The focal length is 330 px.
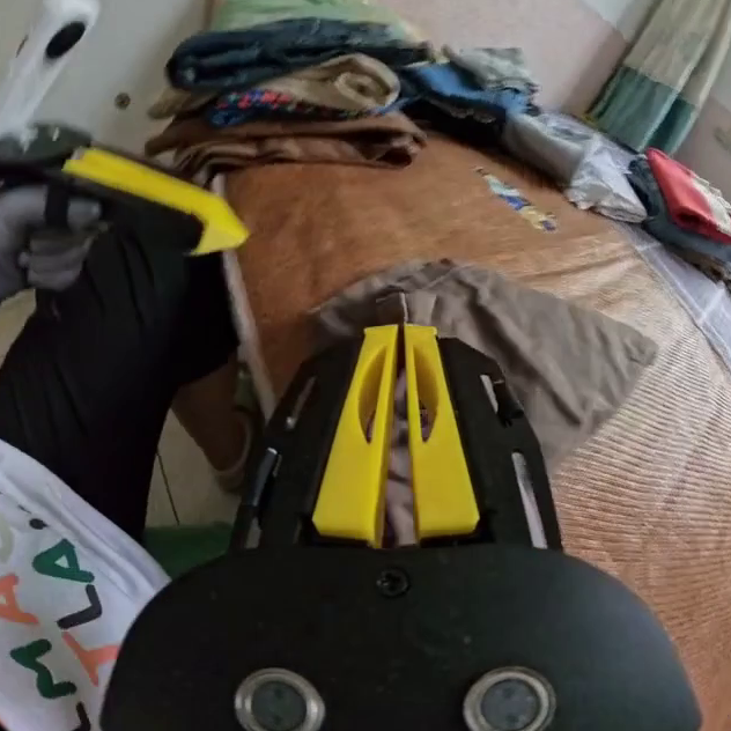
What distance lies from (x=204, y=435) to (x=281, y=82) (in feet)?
2.333

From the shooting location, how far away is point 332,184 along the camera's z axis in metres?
0.506

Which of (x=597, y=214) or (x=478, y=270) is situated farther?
(x=597, y=214)

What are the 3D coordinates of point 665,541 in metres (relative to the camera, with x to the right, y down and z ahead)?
(0.388, 0.253, 0.281)

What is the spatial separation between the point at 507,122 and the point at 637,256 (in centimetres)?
50.6

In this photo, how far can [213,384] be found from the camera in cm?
59.2

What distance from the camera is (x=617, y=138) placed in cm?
146.0

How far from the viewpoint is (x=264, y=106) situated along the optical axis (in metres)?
0.449

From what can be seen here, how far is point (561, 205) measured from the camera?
64.8 centimetres

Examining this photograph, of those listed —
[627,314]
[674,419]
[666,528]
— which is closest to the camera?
[666,528]

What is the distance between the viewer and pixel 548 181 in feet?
2.333

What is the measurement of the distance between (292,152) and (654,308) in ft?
2.652

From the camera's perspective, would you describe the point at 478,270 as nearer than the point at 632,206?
Yes

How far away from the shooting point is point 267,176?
503 millimetres

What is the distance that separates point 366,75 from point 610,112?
2323 millimetres

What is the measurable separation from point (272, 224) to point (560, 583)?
1.631 feet

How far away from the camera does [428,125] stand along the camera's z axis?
74.4cm

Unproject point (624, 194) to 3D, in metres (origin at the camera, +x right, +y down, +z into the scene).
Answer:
(0.720, -0.480, 0.650)

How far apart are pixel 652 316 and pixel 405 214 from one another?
0.551 meters

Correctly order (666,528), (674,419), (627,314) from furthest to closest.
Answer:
1. (627,314)
2. (674,419)
3. (666,528)

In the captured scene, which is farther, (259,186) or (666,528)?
(259,186)

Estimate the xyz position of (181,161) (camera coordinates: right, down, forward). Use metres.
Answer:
(-0.363, -0.367, 0.494)

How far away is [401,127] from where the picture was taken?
0.543 meters
